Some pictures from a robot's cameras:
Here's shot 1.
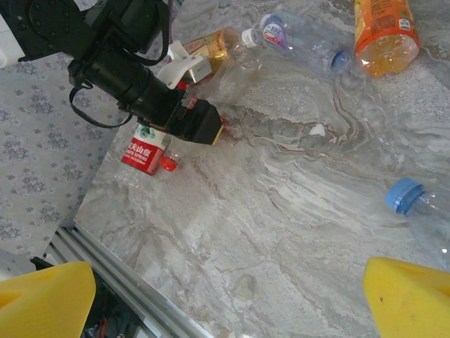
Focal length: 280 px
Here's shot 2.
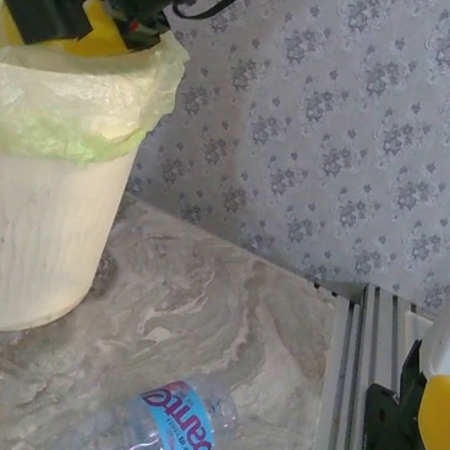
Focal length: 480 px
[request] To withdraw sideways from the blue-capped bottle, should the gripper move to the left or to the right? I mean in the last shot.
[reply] right
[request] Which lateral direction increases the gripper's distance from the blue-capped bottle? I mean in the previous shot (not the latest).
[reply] left
